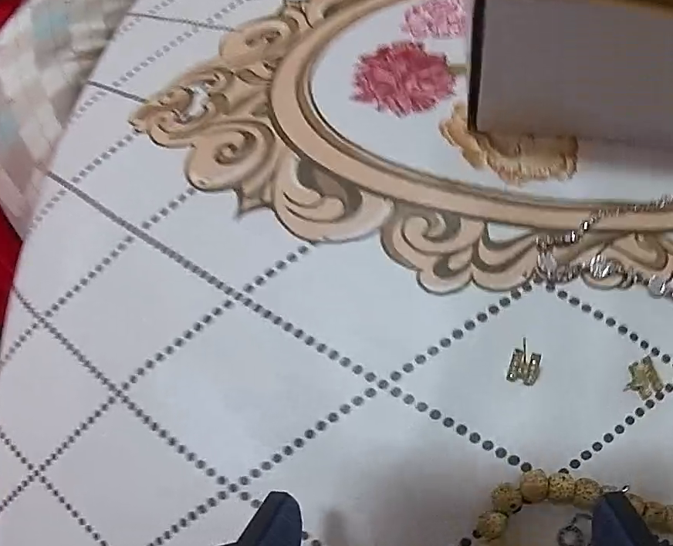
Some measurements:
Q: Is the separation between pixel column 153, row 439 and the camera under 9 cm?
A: No
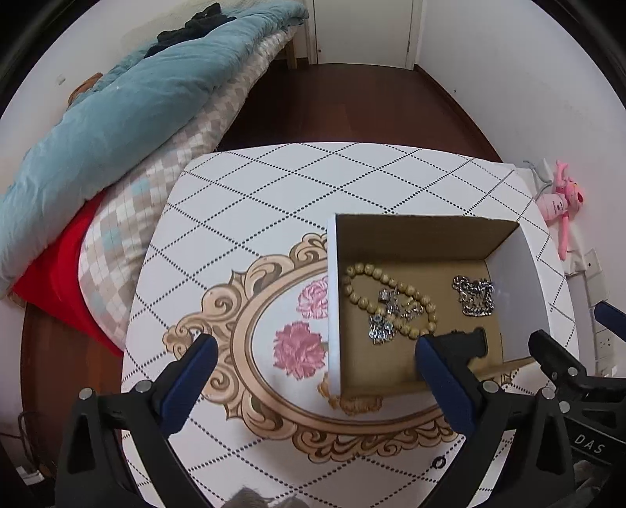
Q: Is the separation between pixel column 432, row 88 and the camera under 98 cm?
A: No
